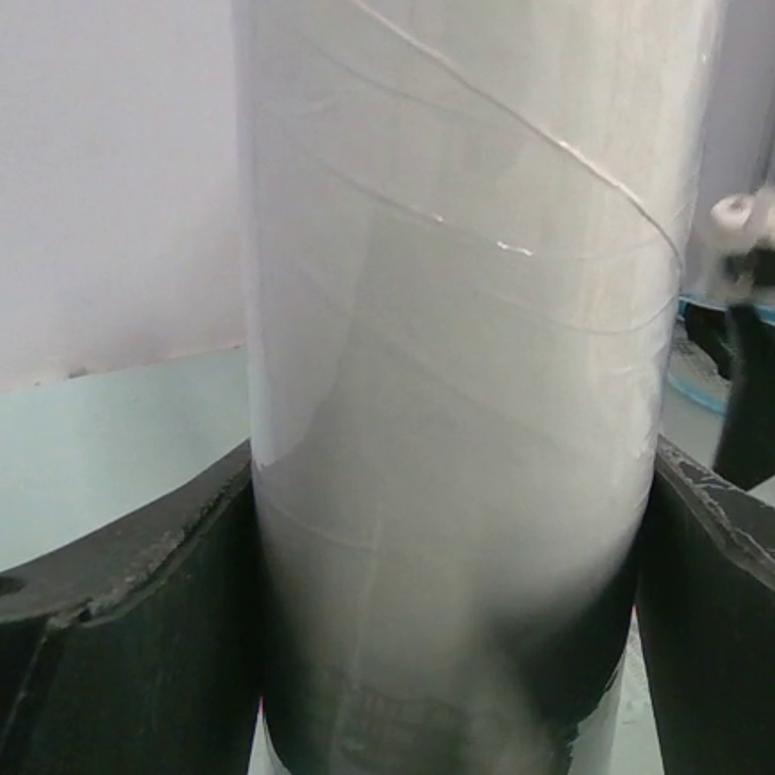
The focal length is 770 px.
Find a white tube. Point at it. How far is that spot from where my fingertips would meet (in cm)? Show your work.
Where the fingertips would meet: pixel (460, 440), depth ~ 14.9 cm
White tube: pixel (481, 50), depth ~ 7.4 cm
Ahead = object depth - fingertip depth = 7.4 - 14.9 = -7.5 cm
Right of the fingertips ~ 0.3 cm
Down from the fingertips ~ -4.6 cm
Straight-line distance = sqrt(ahead**2 + right**2 + down**2) = sqrt((-7.5)**2 + 0.3**2 + (-4.6)**2) = 8.8 cm
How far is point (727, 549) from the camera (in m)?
0.088
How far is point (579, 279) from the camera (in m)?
0.084
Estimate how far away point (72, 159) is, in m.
0.578
